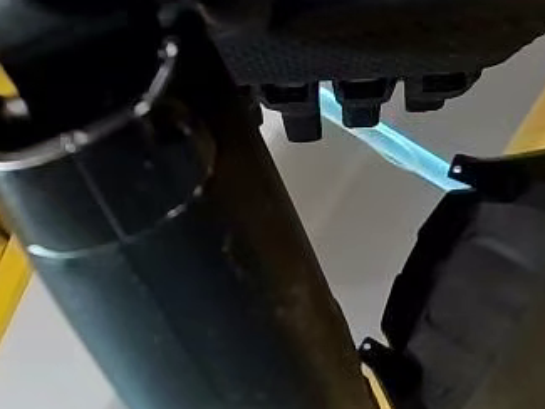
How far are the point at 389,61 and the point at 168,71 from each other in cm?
3.1

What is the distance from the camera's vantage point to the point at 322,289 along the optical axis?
0.072 meters

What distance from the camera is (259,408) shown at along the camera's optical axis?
0.066 metres

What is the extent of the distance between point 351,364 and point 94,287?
40mm

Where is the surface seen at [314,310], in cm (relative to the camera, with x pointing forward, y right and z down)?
(6.8, 0.6, 1.5)

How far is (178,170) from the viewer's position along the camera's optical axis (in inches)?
2.19

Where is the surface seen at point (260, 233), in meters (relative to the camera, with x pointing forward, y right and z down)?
(0.062, -0.001, 0.004)

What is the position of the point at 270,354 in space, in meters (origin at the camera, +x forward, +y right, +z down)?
(0.064, 0.000, 0.020)

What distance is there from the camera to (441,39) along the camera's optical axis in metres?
0.063

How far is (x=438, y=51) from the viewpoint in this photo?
6.7 cm

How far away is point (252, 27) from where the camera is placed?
58 millimetres

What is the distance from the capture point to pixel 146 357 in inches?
2.44

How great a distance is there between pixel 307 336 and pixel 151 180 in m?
0.029

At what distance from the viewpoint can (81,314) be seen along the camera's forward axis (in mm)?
62

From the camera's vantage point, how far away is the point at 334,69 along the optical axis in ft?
0.237
